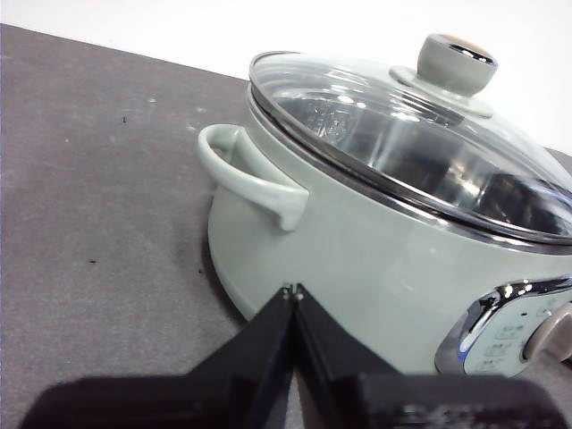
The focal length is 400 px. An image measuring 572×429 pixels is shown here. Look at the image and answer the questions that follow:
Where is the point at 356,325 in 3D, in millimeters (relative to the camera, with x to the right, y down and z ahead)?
(36, 62, 228)

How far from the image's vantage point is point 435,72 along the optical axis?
0.26 metres

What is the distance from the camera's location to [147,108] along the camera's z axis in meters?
0.52

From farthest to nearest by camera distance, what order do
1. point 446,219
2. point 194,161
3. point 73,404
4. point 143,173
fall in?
point 194,161 → point 143,173 → point 446,219 → point 73,404

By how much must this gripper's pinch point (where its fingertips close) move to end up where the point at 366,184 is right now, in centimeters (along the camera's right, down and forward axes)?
(3.7, -4.2, 6.9)

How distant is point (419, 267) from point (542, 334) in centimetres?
8.3

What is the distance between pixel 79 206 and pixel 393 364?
10.48 inches

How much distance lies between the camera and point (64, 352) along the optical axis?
23.2 centimetres

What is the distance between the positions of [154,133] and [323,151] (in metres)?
0.32

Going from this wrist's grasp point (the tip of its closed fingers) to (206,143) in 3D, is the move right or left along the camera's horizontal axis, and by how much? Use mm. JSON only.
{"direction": "left", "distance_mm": 47}

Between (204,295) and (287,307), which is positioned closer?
(287,307)

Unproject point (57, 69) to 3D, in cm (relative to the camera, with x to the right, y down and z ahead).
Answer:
(-30.7, -19.1, 53.3)

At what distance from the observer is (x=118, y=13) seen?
646 mm

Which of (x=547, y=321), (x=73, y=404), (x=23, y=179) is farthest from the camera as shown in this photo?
(x=23, y=179)

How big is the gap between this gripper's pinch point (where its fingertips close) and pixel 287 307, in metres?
0.02

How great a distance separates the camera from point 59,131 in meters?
0.41

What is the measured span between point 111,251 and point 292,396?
167mm

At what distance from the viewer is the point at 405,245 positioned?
20.3cm

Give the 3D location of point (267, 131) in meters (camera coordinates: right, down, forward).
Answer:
(-0.014, -0.048, 0.233)

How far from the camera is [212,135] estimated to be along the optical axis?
0.779 feet

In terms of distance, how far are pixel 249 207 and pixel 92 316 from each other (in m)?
0.12

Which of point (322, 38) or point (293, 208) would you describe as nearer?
point (293, 208)

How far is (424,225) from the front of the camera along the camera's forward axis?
196 millimetres

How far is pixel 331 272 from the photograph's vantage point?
0.730 feet

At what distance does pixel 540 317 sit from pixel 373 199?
115 mm

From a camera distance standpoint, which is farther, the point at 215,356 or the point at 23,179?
the point at 23,179

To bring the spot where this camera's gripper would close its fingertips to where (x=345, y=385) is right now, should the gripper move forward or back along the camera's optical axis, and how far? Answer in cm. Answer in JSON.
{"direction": "back", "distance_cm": 7.2}
